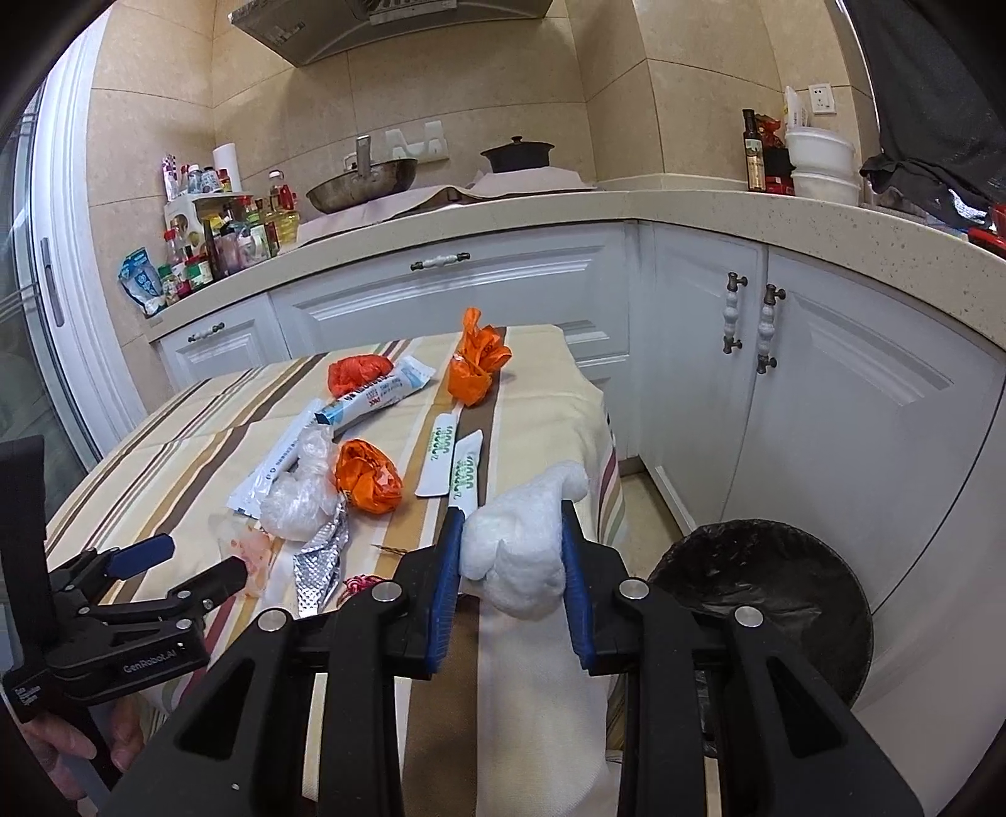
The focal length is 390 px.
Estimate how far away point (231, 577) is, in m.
0.144
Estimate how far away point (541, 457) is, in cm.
26.2
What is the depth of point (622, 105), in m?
0.751
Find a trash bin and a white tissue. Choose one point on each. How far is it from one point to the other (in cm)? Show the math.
Trash bin: pixel (777, 569), depth ~ 35.6 cm
White tissue: pixel (511, 540), depth ~ 10.4 cm
Offset across the image ~ 35.2 cm
Depth offset = 35.6 - 10.4 = 25.2 cm
Straight-line distance = sqrt(offset across the image**2 + depth offset**2) = sqrt(35.2**2 + 25.2**2) = 43.3 cm
